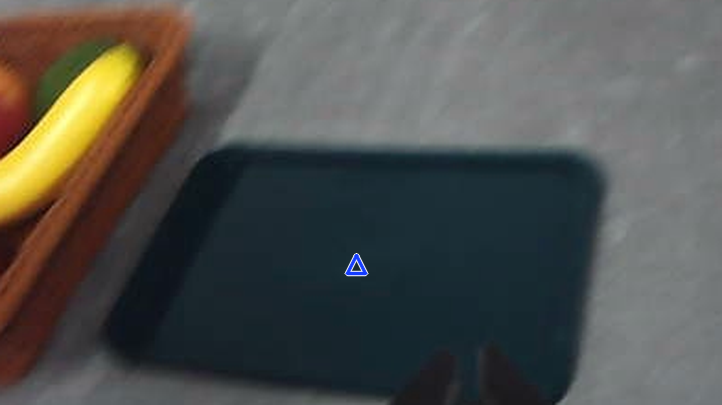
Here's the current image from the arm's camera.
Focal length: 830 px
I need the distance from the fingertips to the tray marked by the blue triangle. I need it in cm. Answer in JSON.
{"result_cm": 34.5}
